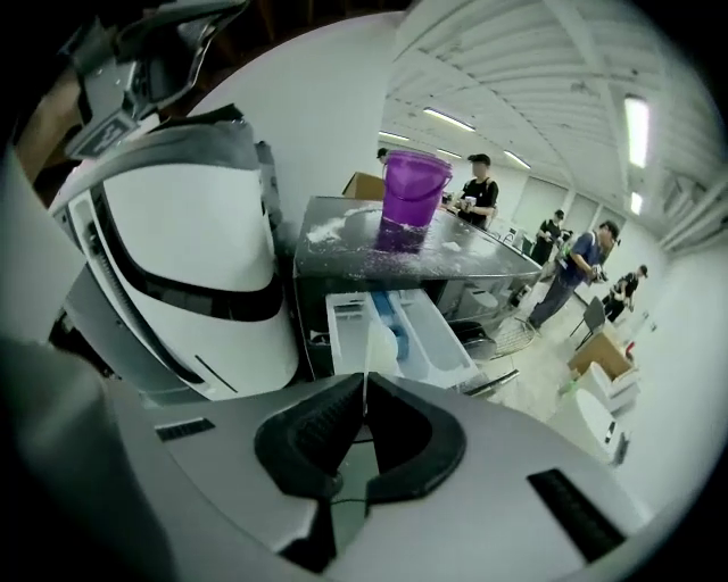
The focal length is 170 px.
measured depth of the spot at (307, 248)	24.5 cm
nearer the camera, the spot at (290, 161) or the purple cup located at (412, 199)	the purple cup located at (412, 199)
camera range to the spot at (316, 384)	8.4 cm
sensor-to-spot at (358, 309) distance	28.5 cm
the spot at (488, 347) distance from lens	39.2 cm
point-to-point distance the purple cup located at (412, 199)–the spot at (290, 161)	133.9 cm
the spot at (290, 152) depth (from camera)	108.3 cm
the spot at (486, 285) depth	26.7 cm
